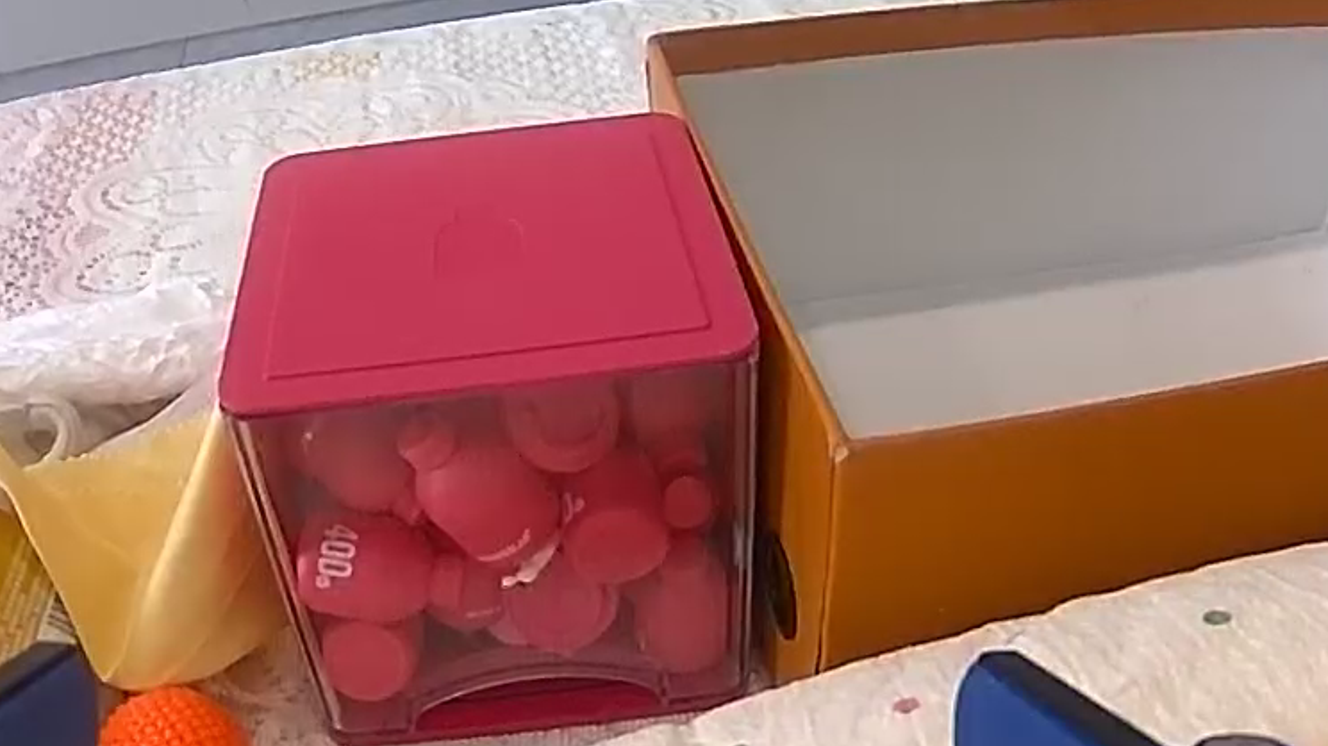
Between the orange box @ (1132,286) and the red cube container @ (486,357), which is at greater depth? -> The orange box
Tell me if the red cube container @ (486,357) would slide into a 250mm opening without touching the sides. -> Yes
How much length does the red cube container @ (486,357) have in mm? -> About 160mm
